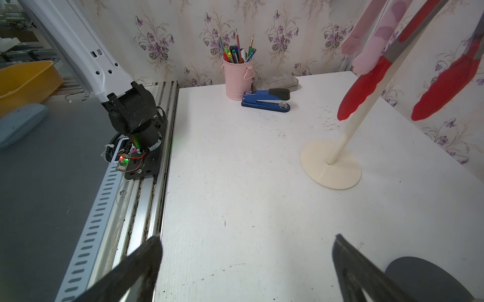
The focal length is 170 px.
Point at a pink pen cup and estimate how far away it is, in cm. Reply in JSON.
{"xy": [239, 72], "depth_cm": 51.2}
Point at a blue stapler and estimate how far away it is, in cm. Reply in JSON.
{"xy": [269, 100], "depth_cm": 53.5}
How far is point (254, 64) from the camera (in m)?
0.677
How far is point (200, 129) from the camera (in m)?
0.490
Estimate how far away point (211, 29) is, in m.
0.570
